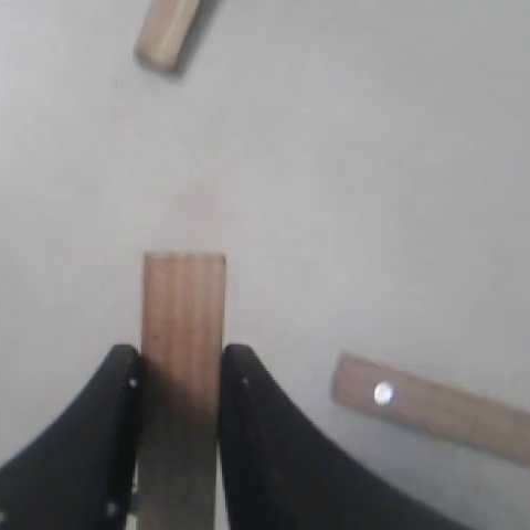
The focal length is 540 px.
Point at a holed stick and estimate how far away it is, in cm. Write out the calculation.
Position in the image: (435, 406)
Edges: (432, 436), (448, 385)
Apparent size = √((448 − 432)² + (436 − 385)²) = 53 px
True size ≈ 2.0 cm
Distance = focal length × true size / apparent size = 540 × 2.0 / 53 = 20.4 cm
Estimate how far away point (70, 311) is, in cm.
21.8
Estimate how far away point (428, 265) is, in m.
0.214
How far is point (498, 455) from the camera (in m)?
0.212
